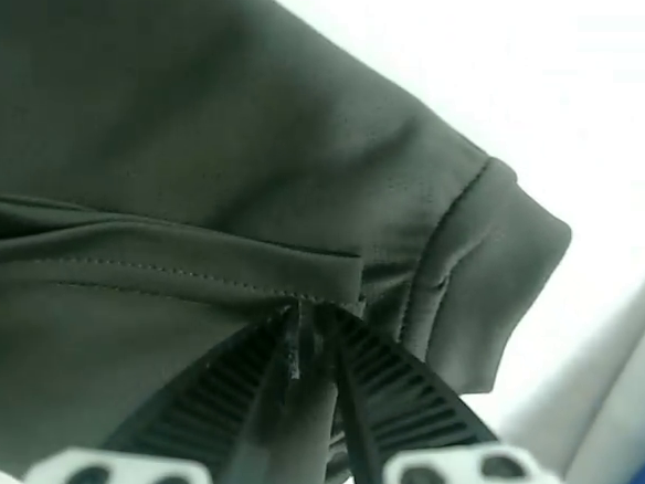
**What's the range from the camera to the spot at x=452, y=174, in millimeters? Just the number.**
125

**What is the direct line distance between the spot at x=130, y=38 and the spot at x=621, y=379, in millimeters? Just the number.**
157

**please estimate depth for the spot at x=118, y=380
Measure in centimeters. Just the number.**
13.6

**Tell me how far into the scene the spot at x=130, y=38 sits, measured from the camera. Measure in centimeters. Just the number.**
11.6

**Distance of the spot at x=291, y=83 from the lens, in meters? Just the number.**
0.120

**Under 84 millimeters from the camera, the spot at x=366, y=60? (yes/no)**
no

